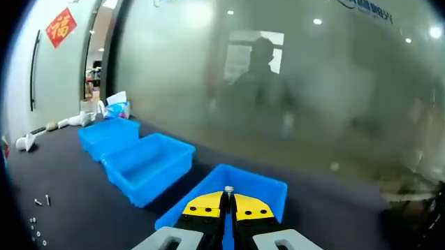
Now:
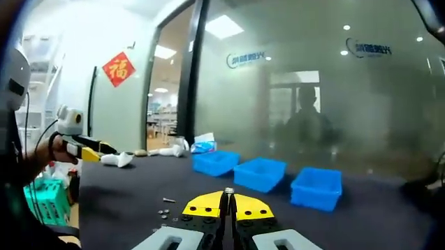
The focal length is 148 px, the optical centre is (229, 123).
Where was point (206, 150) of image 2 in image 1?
[116, 115]
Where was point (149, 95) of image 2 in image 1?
[89, 50]
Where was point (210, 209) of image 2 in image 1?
on the gripper
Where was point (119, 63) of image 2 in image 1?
[61, 20]
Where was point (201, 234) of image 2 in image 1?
on the gripper
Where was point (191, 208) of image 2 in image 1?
on the gripper
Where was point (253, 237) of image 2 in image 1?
on the gripper
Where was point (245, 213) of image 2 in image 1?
on the gripper
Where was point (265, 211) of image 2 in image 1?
on the gripper
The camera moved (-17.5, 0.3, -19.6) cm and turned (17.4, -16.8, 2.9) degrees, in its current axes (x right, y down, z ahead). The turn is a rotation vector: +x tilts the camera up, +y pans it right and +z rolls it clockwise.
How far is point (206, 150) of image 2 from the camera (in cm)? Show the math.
Match in image 1: (116, 115)
Lens distortion: too large to triangulate
Depth ≈ 75.6 cm
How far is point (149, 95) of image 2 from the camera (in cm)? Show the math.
Match in image 1: (89, 50)
Lens distortion: too large to triangulate
Depth ≈ 164.0 cm
